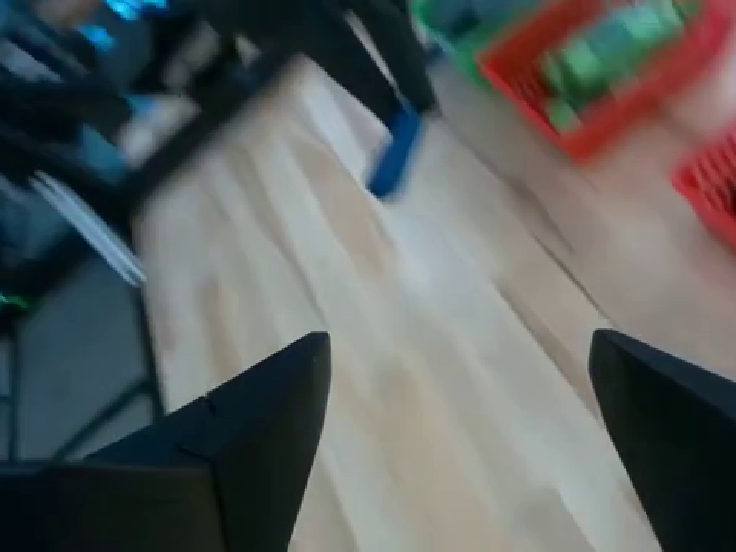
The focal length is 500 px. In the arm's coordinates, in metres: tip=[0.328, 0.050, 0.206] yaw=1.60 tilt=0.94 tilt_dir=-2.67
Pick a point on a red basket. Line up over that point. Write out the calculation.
Red basket: pixel (509, 62)
Spot straight below the gripper: (642, 455)
Error right in the image ≈ -0.038 m
Error up in the image ≈ 0.289 m
Image right, in the arm's axes = (cos(yaw), sin(yaw)) = (cos(1.60), sin(1.60)) = (-0.029, 1.000)
Image up, in the arm's axes = (-sin(yaw), cos(yaw)) = (-1.000, -0.029)
Move = error right × image right + error up × image up = -0.038 × (-0.029, 1.000) + 0.289 × (-1.000, -0.029) = (-0.288, -0.046) m
Goal = tip + move = (0.328, 0.050) + (-0.288, -0.046) = (0.040, 0.004) m
Length of the move = √((-0.288)² + (-0.046)²) = 0.292 m
Lined up to begin with (within 0.02 m)? 0.292 ≥ 0.02, so no
